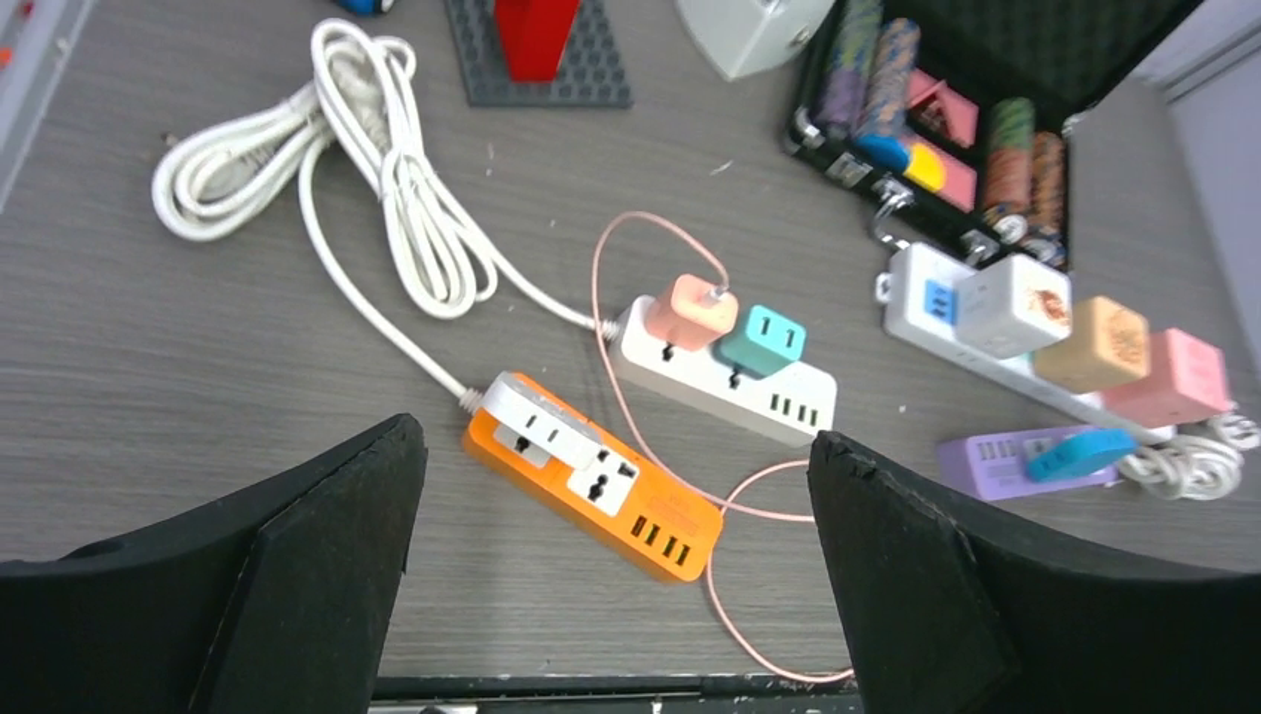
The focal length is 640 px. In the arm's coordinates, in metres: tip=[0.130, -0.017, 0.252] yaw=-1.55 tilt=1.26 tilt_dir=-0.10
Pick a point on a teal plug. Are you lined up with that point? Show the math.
Teal plug: pixel (759, 348)
Spot straight below the gripper: (471, 538)
Offset right in the image ≈ 0.153 m
Offset up in the image ≈ 0.110 m
Image right, in the arm's axes = (cos(yaw), sin(yaw)) = (cos(-1.55), sin(-1.55)) = (0.021, -1.000)
Image up, in the arm's axes = (-sin(yaw), cos(yaw)) = (1.000, 0.021)
Move = offset right × image right + offset up × image up = 0.153 × (0.021, -1.000) + 0.110 × (1.000, 0.021) = (0.113, -0.151) m
New position = tip + move = (0.130, -0.017) + (0.113, -0.151) = (0.243, -0.168) m
Length of the move = √(0.113² + (-0.151)²) = 0.189 m
Lined up (within 0.02 m)? 0.189 ≥ 0.02, so no
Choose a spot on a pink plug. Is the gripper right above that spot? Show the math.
Pink plug: pixel (689, 319)
Spot straight below the gripper: (471, 538)
Offset right in the image ≈ 0.106 m
Offset up in the image ≈ 0.122 m
Image right, in the arm's axes = (cos(yaw), sin(yaw)) = (cos(-1.55), sin(-1.55)) = (0.021, -1.000)
Image up, in the arm's axes = (-sin(yaw), cos(yaw)) = (1.000, 0.021)
Move = offset right × image right + offset up × image up = 0.106 × (0.021, -1.000) + 0.122 × (1.000, 0.021) = (0.124, -0.103) m
New position = tip + move = (0.130, -0.017) + (0.124, -0.103) = (0.254, -0.120) m
Length of the move = √(0.124² + (-0.103)²) = 0.161 m
Lined up (within 0.02 m)? 0.161 ≥ 0.02, so no
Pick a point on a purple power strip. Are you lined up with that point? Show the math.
Purple power strip: pixel (983, 460)
Spot straight below the gripper: (471, 538)
Offset right in the image ≈ 0.369 m
Offset up in the image ≈ 0.064 m
Image right, in the arm's axes = (cos(yaw), sin(yaw)) = (cos(-1.55), sin(-1.55)) = (0.021, -1.000)
Image up, in the arm's axes = (-sin(yaw), cos(yaw)) = (1.000, 0.021)
Move = offset right × image right + offset up × image up = 0.369 × (0.021, -1.000) + 0.064 × (1.000, 0.021) = (0.072, -0.368) m
New position = tip + move = (0.130, -0.017) + (0.072, -0.368) = (0.202, -0.385) m
Length of the move = √(0.072² + (-0.368)²) = 0.375 m
Lined up (within 0.02 m)? 0.375 ≥ 0.02, so no
